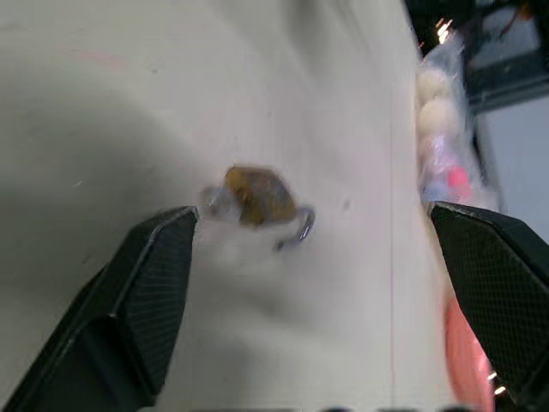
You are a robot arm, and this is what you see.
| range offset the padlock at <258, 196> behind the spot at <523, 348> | 52 mm |
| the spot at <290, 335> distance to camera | 144 mm |
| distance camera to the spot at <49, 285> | 70 mm |
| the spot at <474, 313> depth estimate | 79 mm |
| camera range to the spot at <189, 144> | 112 mm |
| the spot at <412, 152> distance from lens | 413 mm |
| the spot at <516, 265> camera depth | 65 mm |
